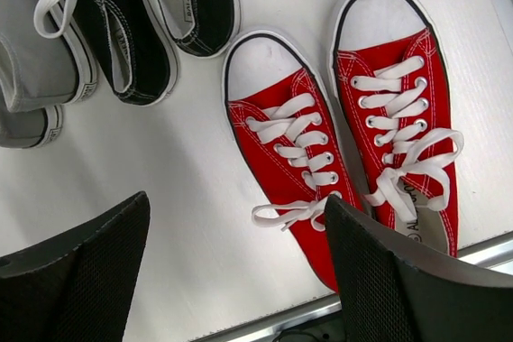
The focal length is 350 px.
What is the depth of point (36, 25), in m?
0.259
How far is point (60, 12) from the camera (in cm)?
26.7
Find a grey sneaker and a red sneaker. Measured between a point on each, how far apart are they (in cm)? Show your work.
Grey sneaker: at (41, 71), depth: about 29.3 cm
Red sneaker: at (388, 73), depth: about 26.4 cm
Gap in the image plane: about 27.8 cm
Depth gap = 29.3 - 26.4 = 2.9 cm
Total distance = sqrt(gap in the image plane^2 + depth gap^2) = sqrt(27.8^2 + 2.9^2) = 28.0 cm
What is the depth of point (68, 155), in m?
0.369
